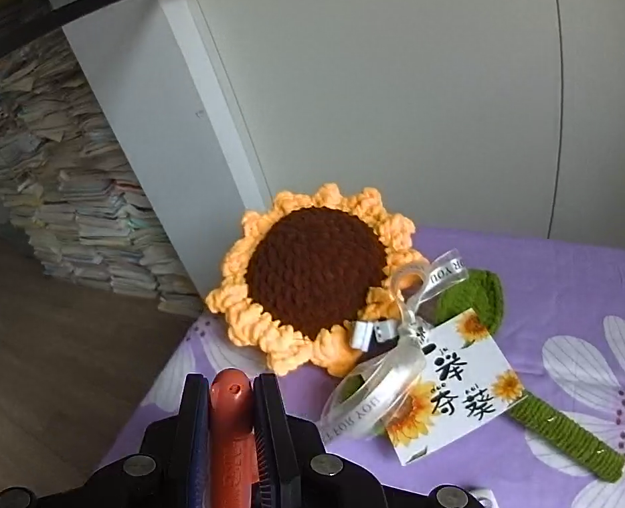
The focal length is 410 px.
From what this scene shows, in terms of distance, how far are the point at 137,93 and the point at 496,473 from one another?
2.405 ft

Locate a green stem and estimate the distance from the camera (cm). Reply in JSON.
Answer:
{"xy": [567, 436], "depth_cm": 24.5}

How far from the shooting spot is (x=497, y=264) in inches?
16.23

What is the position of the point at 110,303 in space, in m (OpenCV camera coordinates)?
(-0.701, 0.171, 1.313)

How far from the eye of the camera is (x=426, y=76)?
54.6 centimetres

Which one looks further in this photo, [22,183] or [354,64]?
[22,183]

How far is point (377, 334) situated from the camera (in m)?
0.33

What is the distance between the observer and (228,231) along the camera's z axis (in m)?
0.81

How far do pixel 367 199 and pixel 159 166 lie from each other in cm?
48.4

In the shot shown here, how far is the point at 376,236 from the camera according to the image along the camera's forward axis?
1.278 ft

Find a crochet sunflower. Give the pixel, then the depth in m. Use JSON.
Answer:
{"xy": [314, 277], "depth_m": 0.353}

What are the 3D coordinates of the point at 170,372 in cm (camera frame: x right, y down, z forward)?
(-14.2, 12.1, 39.0)

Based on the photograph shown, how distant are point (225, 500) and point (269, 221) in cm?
35.7

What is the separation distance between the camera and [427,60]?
52.8cm

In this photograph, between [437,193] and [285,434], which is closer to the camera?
[285,434]

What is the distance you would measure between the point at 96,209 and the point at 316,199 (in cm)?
88.8

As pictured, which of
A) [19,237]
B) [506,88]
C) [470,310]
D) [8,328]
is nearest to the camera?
[470,310]

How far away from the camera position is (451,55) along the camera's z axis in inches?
20.10

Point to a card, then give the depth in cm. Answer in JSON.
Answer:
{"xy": [447, 390], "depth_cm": 29.4}

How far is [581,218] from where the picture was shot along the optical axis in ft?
1.96
